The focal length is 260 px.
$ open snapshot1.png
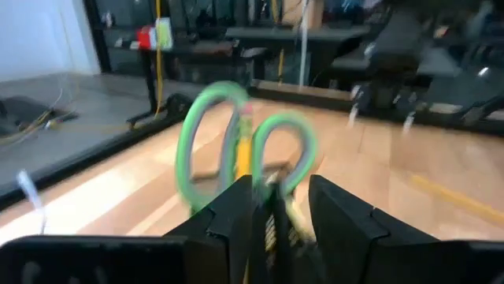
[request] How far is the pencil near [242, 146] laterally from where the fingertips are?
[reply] Left 1.7 cm.
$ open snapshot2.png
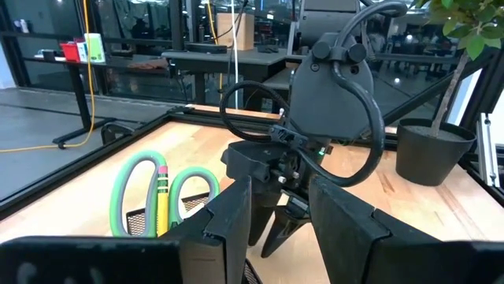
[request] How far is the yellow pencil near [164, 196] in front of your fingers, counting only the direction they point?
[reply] 6.3 cm.
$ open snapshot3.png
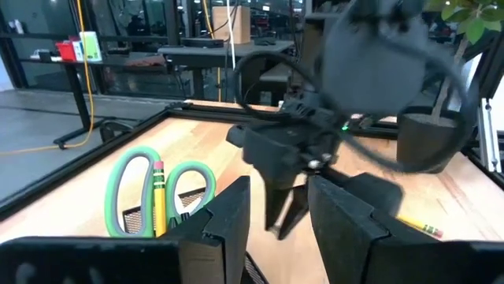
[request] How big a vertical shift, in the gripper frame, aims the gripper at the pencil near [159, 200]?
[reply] Down 4.4 cm.
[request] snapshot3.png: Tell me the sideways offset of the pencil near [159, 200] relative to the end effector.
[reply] Left 7.8 cm.
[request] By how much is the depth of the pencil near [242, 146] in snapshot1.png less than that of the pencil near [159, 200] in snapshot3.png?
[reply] 4.5 cm.
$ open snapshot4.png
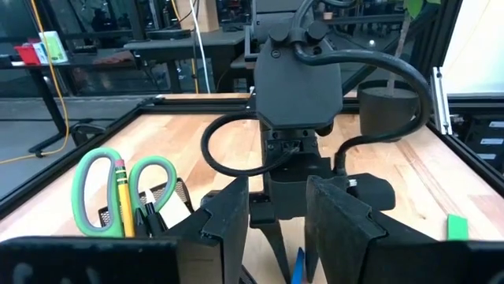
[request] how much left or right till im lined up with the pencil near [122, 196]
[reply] Left 11.3 cm.
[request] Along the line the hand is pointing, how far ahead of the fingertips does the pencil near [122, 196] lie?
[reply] 7.5 cm.
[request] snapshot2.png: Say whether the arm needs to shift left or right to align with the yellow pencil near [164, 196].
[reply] Left.
